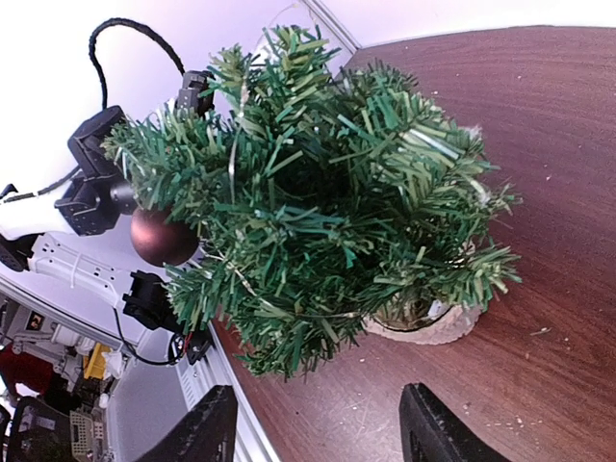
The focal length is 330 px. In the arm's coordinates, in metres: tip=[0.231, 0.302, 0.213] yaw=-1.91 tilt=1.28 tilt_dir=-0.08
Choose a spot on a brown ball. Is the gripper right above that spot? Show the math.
Brown ball: pixel (161, 243)
Spot straight below the gripper: (484, 428)
Offset right in the image ≈ -0.091 m
Offset up in the image ≈ 0.096 m
Image right, in the arm's axes = (cos(yaw), sin(yaw)) = (cos(-1.91), sin(-1.91)) = (-0.333, -0.943)
Image up, in the arm's axes = (-sin(yaw), cos(yaw)) = (0.943, -0.333)
Move = offset right * image right + offset up * image up = -0.091 * (-0.333, -0.943) + 0.096 * (0.943, -0.333) = (0.121, 0.054) m
Goal = tip + move = (0.231, 0.302) + (0.121, 0.054) = (0.352, 0.356) m
Distance to move = sqrt(0.121^2 + 0.054^2) = 0.133 m
Lined up (within 0.02 m)? 0.133 >= 0.02, so no
